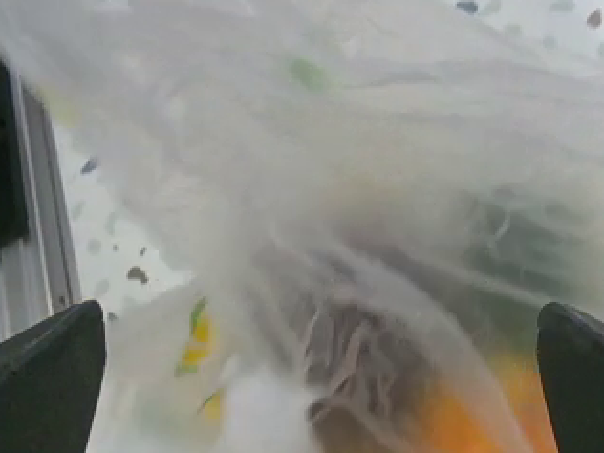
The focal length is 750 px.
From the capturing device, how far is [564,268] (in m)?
0.390

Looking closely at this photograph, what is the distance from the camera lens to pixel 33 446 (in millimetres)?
114

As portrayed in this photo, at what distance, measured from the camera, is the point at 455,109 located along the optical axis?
17.51 inches

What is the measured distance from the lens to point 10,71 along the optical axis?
2.127ft

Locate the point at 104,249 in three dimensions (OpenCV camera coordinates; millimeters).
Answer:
(-143, 17, 551)

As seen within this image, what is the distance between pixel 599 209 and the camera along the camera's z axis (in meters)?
0.396

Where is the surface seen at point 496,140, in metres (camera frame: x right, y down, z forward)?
(0.111, -0.049, 0.429)

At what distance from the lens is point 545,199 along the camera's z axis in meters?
0.408

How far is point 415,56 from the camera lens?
0.475 metres

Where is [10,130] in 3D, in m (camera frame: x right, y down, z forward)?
(-0.238, -0.078, 0.620)

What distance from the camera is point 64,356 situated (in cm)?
12.8

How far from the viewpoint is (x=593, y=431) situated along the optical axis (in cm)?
11.8
